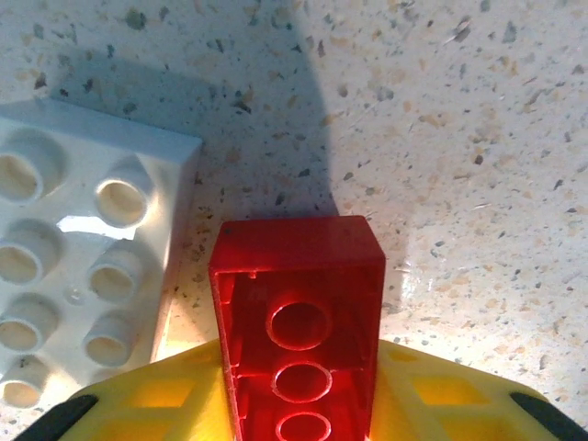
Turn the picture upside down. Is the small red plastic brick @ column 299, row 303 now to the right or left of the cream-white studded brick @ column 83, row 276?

left

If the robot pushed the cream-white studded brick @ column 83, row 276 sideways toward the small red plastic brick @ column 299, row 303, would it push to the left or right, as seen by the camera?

right

